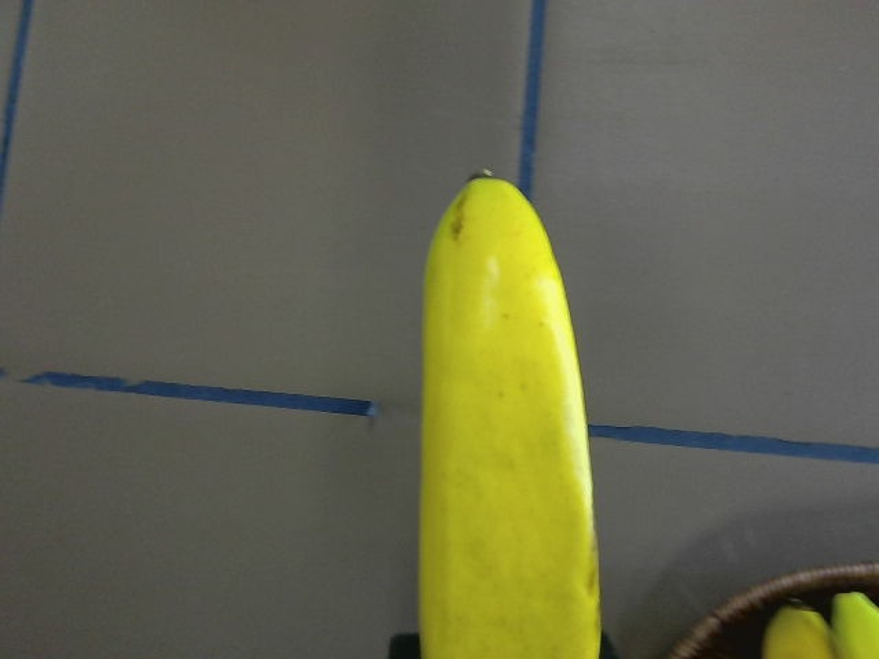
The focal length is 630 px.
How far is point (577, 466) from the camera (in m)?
0.131
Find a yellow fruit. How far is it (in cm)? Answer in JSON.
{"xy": [508, 580], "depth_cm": 12.5}
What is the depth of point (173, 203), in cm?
46.0
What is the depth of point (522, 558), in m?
0.125
